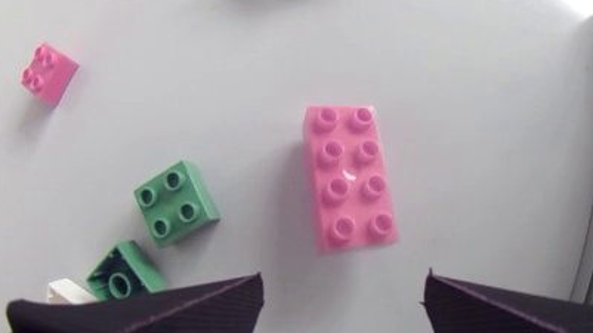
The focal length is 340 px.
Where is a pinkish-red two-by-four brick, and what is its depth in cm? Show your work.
Position in the image: (349, 176)
Endpoints: (338, 106), (358, 248)
Span in pixels = sqrt((358 - 338)^2 + (248 - 106)^2) = 143 px
Physical span ≈ 6.3 cm
Depth = focal length * physical span / span in pixels = 340 * 6.3 / 143 = 15.0 cm
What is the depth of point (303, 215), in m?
0.165
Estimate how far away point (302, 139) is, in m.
0.167
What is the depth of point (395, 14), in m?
0.174
